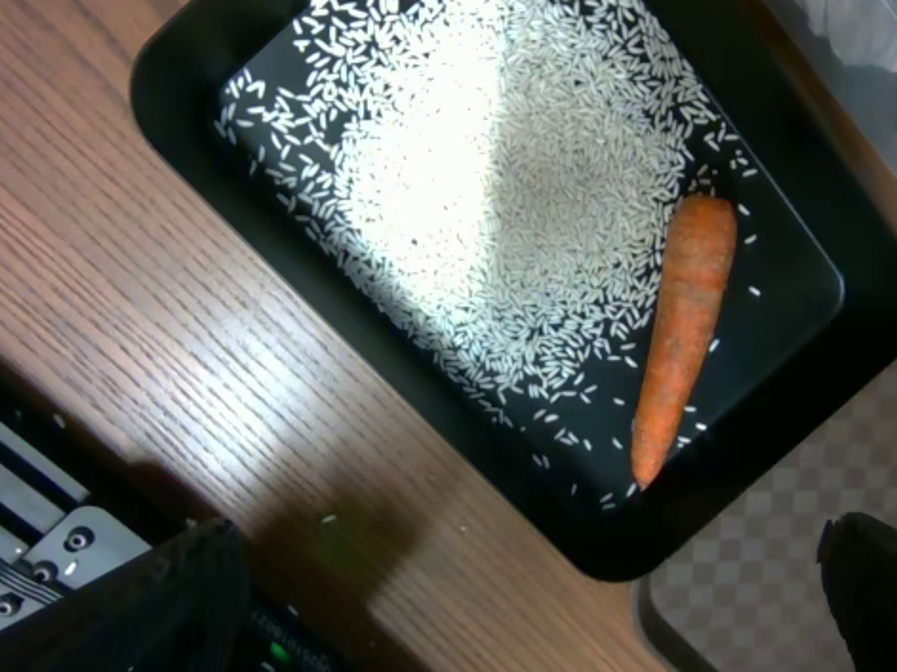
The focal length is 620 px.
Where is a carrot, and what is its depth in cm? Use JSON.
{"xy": [701, 244], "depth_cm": 24.8}
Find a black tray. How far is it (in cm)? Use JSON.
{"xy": [816, 336], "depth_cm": 29.1}
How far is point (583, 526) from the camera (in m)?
0.289
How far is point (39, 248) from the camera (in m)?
0.243
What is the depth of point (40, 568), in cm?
23.8
